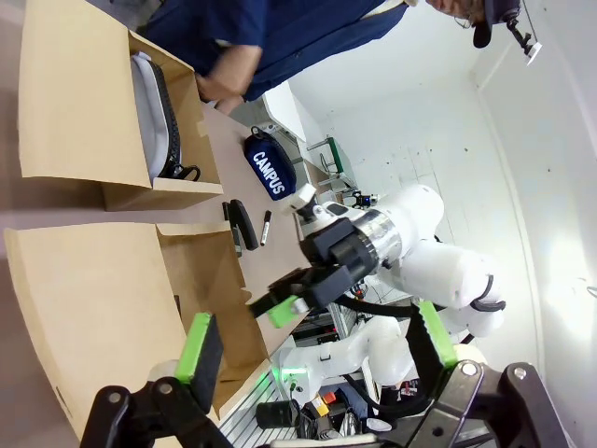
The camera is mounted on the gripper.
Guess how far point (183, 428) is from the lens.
7.8 cm
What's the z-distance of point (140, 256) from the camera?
31.1 cm
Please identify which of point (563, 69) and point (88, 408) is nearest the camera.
point (88, 408)
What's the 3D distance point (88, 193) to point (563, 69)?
302.6 cm
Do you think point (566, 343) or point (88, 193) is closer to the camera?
point (88, 193)
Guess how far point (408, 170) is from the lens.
353.1 cm
